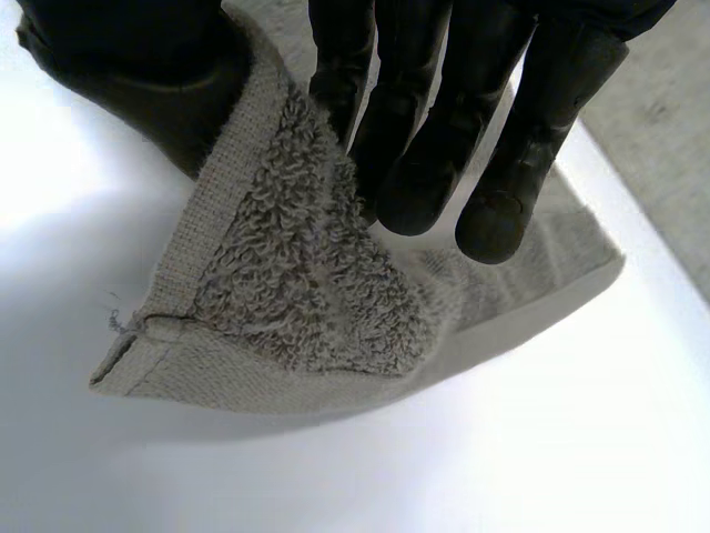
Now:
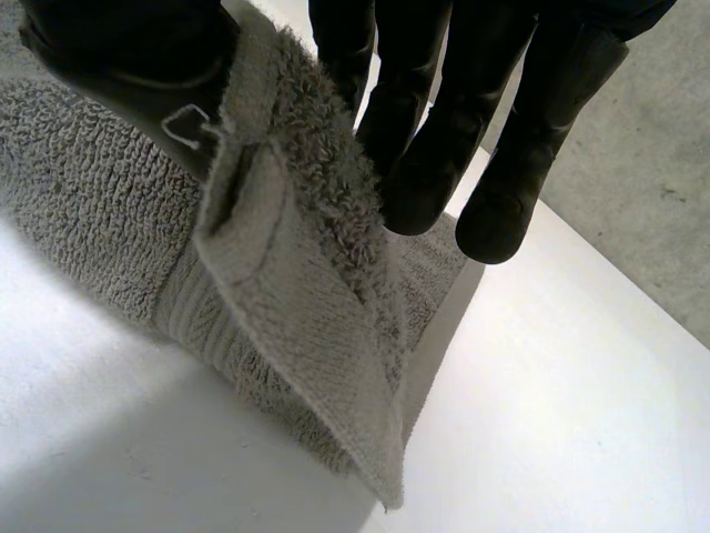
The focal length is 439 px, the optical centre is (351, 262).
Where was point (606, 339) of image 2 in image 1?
[687, 386]
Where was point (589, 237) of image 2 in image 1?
[688, 268]
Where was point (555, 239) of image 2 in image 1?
[651, 262]
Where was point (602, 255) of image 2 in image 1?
[697, 292]
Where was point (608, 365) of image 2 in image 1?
[685, 417]
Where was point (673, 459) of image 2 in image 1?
out of view
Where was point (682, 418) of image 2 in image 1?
out of view
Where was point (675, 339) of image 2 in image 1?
out of view
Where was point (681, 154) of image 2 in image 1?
out of view
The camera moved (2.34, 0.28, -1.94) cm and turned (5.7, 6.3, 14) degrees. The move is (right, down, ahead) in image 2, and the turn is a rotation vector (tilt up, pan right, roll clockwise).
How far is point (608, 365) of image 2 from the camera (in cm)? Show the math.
Match in image 1: (685, 417)
Lens distortion: small
Without the rotation = (685, 417) rotated by (-5.7, -6.3, -14) degrees = (654, 376)
Disparity in x = 654 - 608 = 46 px
Pixels from centre = 654 - 351 = 303 px
Depth = (focal length * move right - pixels from centre * move ahead) / disparity = (439 * 2.34 - 303 * (-1.94)) / 46 = (1027.26 - (-587.82)) / 46 = 1615.08 / 46 = 35.1 cm
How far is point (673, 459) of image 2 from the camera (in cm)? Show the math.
Match in image 1: out of view, so can't triangulate
Estimated depth ~ 30.6 cm
